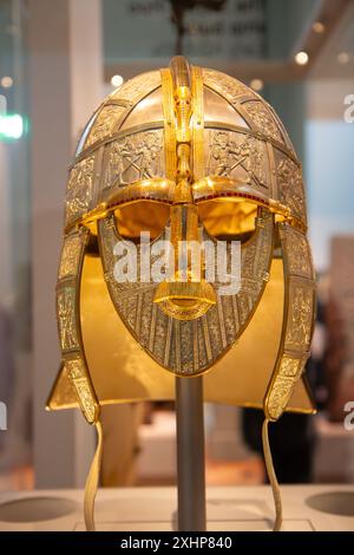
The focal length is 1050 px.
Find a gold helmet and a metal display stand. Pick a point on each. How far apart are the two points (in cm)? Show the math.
Gold helmet: at (179, 198), depth ≈ 87.9 cm
Metal display stand: at (190, 455), depth ≈ 96.5 cm
Offset in the image plane ≈ 22.8 cm
Depth offset = 96.5 - 87.9 = 8.6 cm
Straight-line distance = √(offset in the image plane² + depth offset²) = √(22.8² + 8.6²) = 24.4 cm
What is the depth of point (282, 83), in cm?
129.9
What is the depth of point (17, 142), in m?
1.240
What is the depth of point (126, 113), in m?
0.943
